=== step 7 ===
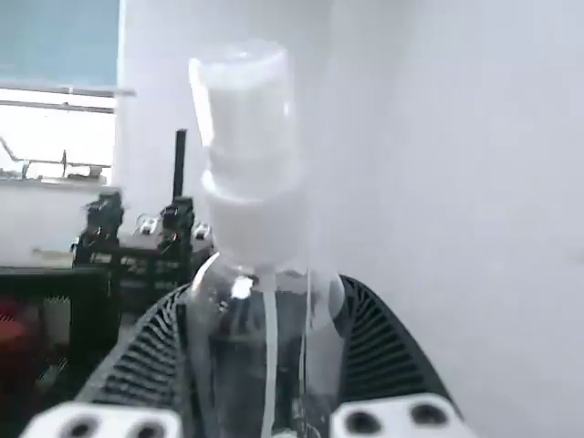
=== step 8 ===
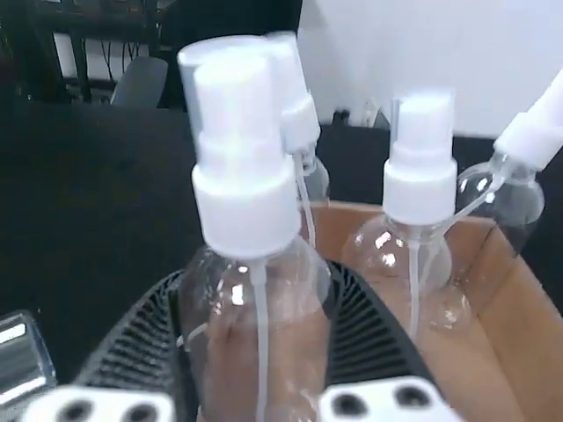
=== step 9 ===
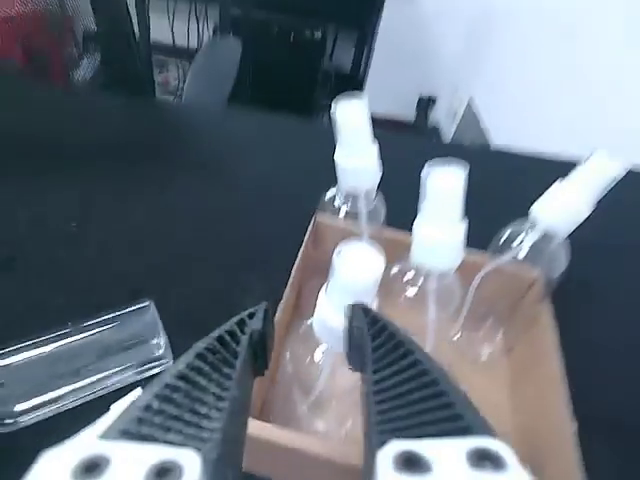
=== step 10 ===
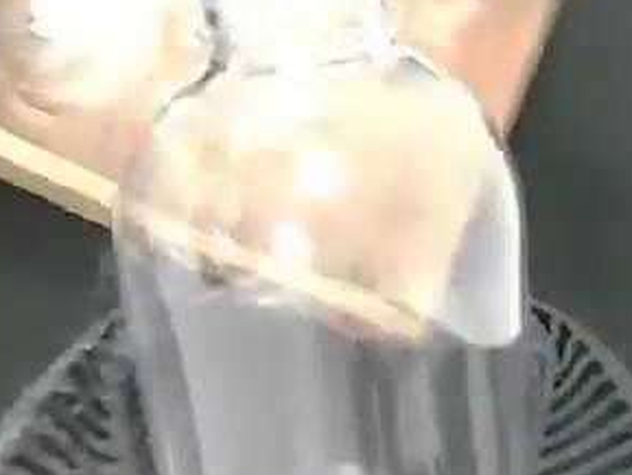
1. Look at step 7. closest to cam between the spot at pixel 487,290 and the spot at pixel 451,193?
The spot at pixel 487,290
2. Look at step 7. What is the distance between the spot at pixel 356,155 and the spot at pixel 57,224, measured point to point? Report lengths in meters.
2.30 m
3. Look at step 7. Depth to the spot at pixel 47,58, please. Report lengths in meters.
2.94 m
